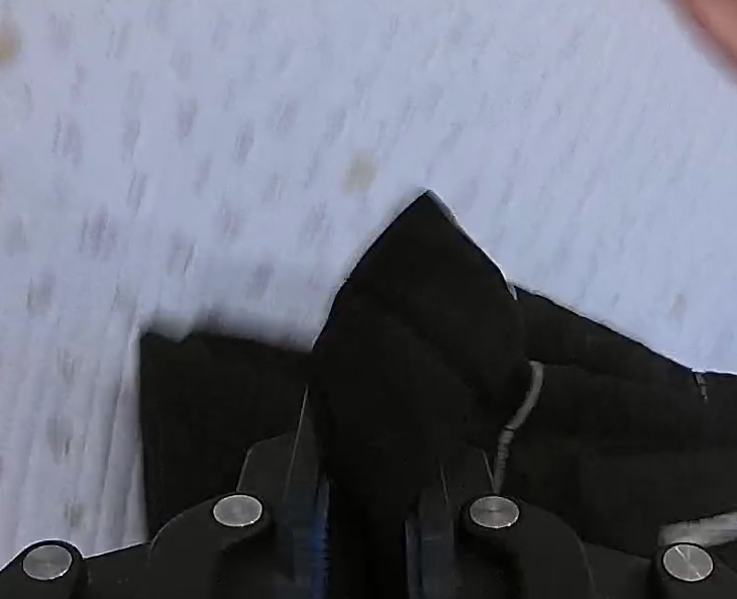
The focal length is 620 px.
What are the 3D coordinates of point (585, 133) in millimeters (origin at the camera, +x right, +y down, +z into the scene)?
(226, -168, 605)

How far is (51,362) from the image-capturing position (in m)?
0.245

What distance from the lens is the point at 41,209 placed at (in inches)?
10.48

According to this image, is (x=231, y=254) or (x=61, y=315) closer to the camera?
(x=61, y=315)

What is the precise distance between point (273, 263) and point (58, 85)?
0.155 metres

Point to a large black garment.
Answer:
(638, 443)

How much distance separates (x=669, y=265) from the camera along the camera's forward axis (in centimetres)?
60.8

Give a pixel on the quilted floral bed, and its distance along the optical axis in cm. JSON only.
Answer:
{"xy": [81, 38], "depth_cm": 30.8}

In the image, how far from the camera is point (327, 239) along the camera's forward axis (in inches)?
14.43

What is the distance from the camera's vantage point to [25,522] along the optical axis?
0.214m

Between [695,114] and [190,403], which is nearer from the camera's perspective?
[190,403]

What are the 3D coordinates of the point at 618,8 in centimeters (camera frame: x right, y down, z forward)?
(39.6, -44.7, 84.6)

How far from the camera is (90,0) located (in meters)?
0.319

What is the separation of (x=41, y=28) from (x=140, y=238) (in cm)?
14.1

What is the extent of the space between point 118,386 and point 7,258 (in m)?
0.076

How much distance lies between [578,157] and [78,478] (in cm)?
52.1

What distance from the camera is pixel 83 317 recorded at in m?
0.261

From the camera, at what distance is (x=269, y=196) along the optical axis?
353 millimetres

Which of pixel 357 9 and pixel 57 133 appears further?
pixel 357 9
